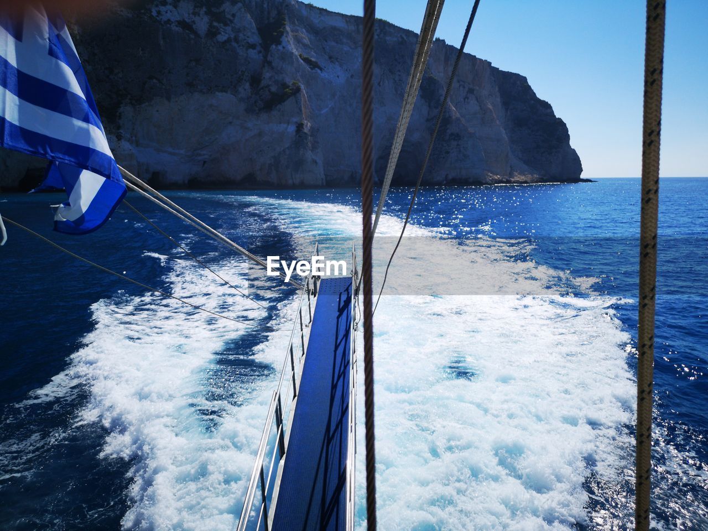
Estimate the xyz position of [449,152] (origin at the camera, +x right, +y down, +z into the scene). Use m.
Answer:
(18.48, -21.68, 70.50)

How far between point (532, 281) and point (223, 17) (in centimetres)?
5560

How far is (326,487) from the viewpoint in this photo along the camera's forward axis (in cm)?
431

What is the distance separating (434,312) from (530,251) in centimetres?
1426

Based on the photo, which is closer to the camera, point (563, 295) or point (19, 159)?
point (563, 295)

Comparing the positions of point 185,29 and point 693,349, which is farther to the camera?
point 185,29

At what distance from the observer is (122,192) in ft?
15.7

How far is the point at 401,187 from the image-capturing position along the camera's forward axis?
74688 millimetres

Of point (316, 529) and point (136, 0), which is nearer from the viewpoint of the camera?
point (316, 529)

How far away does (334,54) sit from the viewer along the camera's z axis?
61.8 m

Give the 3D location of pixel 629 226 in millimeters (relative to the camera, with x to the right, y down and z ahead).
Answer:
(28293, -4001, 37562)

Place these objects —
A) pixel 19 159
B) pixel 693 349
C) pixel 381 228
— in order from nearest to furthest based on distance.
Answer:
pixel 693 349, pixel 381 228, pixel 19 159

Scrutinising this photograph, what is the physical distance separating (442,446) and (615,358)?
6.31 metres

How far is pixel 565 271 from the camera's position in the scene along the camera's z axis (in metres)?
18.6

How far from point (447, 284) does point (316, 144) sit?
162 ft

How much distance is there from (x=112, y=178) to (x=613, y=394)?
991 centimetres

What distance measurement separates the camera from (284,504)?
13.6ft

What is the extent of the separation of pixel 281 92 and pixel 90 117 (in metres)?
54.3

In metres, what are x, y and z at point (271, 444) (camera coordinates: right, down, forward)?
(-1.41, 3.06, 6.27)

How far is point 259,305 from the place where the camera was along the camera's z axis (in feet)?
39.2

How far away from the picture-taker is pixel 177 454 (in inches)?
236

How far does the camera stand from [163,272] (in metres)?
15.6

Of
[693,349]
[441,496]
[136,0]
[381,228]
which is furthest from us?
[136,0]
